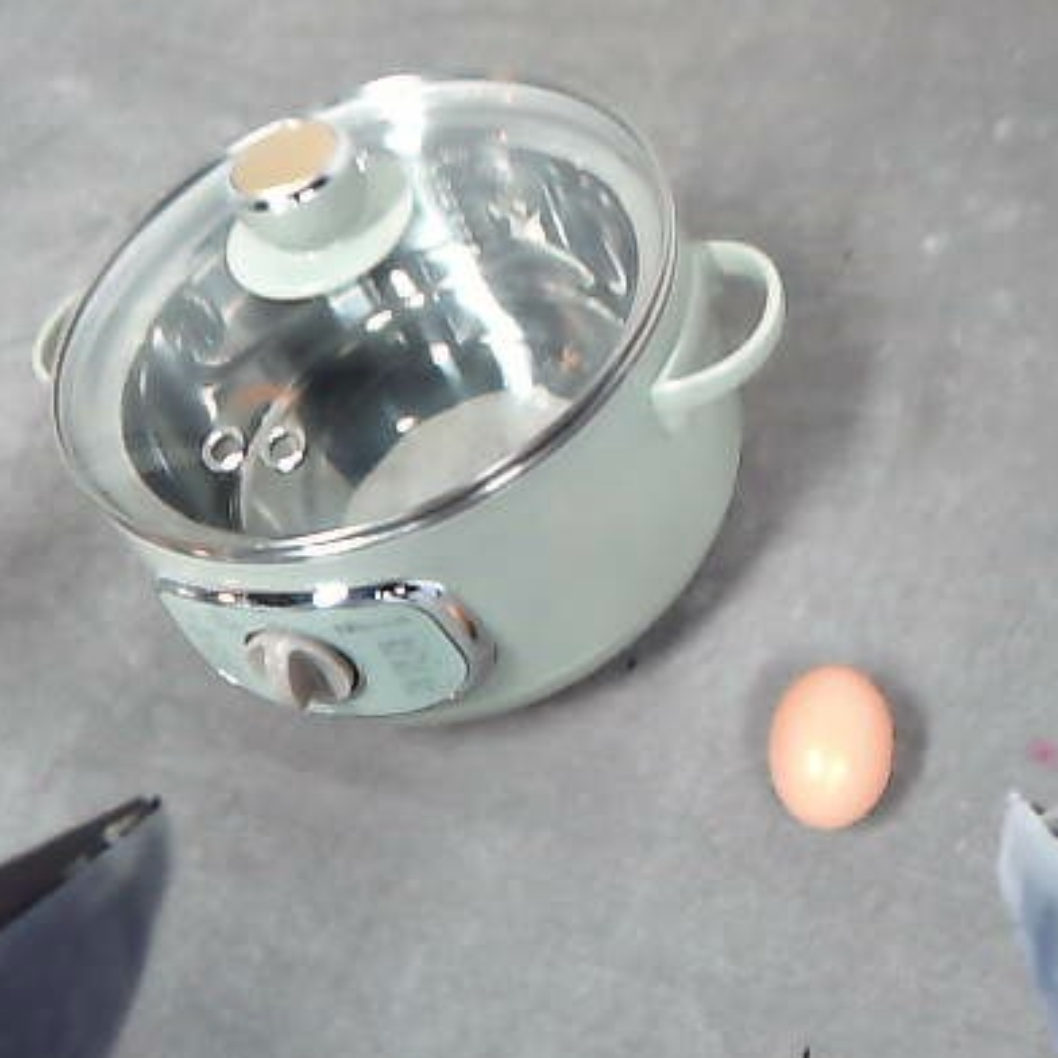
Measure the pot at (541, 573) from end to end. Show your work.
Actual size ≈ 24.0 cm
Endpoints: (187, 640), (655, 158)
Size in pixels = √((655 − 187)² + (640 − 158)²) = 672 px
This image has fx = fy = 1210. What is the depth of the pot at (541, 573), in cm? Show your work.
Depth = focal length × actual size ÷ size in pixels = 1210 × 24.0 ÷ 672 = 43.2 cm
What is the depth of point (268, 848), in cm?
48.5
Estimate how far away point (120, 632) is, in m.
0.57
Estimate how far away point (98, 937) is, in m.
0.11
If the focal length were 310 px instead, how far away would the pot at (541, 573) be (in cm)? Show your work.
Depth = focal length × actual size ÷ size in pixels = 310 × 24.0 ÷ 672 = 11.1 cm
